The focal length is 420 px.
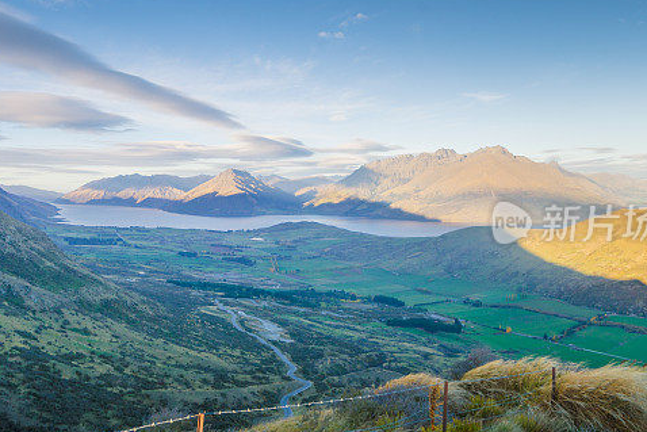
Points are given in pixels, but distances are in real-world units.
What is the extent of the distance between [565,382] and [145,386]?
57081 mm

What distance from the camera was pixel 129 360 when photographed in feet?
213

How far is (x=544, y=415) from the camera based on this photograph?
10168mm

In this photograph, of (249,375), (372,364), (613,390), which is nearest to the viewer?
(613,390)

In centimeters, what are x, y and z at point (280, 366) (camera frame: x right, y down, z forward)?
(-873, 2764, 7662)

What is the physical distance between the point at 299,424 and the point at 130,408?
41893 millimetres

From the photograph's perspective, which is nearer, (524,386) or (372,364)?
(524,386)

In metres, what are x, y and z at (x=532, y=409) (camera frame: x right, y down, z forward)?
(4.50, 4.40, 10.48)

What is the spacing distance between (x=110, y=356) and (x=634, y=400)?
237 feet

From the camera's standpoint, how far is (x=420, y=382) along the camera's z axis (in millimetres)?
13824

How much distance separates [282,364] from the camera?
7778 cm

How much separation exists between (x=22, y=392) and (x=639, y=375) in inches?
2249

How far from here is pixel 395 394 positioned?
1262 cm

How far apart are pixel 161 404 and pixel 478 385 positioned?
4583 centimetres

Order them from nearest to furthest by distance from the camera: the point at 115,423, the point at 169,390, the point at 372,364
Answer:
the point at 115,423
the point at 169,390
the point at 372,364

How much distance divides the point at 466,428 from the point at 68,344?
75.7m

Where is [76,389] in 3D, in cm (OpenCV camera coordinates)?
(-3213, 2249, 4930)

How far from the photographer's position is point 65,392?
47445 mm

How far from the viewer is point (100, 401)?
46.7 meters

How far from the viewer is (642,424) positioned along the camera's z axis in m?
9.61

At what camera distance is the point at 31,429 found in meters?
37.1

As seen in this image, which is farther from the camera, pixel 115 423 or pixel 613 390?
pixel 115 423
